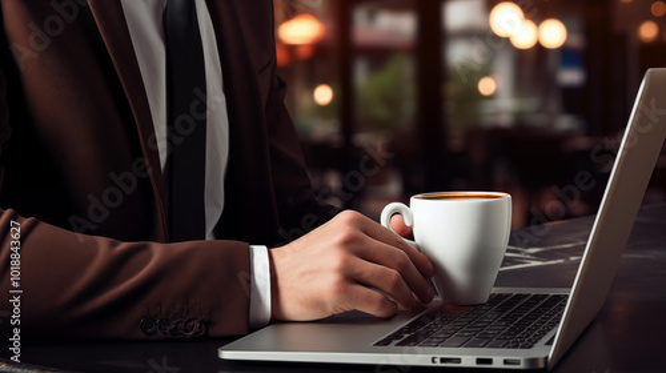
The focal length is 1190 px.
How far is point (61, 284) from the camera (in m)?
0.95
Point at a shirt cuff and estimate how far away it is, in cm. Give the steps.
Pixel: (260, 288)
Endpoints: (259, 328), (260, 247)
Apparent size = √((260 − 259)² + (328 − 247)²) = 81 px
True size ≈ 6.6 cm
Depth = focal length × true size / apparent size = 1190 × 6.6 / 81 = 97.0 cm
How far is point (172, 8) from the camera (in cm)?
131.9
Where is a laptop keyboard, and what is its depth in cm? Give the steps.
Pixel: (484, 324)
Endpoints: (374, 344), (562, 312)
Apparent size = √((562 − 374)² + (344 − 312)²) = 191 px
True size ≈ 14.6 cm
Depth = focal length × true size / apparent size = 1190 × 14.6 / 191 = 91.0 cm
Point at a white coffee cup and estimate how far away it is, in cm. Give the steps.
Pixel: (458, 239)
Endpoints: (425, 193), (492, 289)
Apparent size = √((492 − 425)² + (289 − 193)²) = 117 px
True size ≈ 9.7 cm
Depth = focal length × true size / apparent size = 1190 × 9.7 / 117 = 98.7 cm
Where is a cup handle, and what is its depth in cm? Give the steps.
Pixel: (405, 217)
Endpoints: (388, 204), (417, 249)
Apparent size = √((417 − 388)² + (249 − 204)²) = 54 px
True size ≈ 4.7 cm
Depth = focal length × true size / apparent size = 1190 × 4.7 / 54 = 103.6 cm
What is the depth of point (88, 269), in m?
0.96
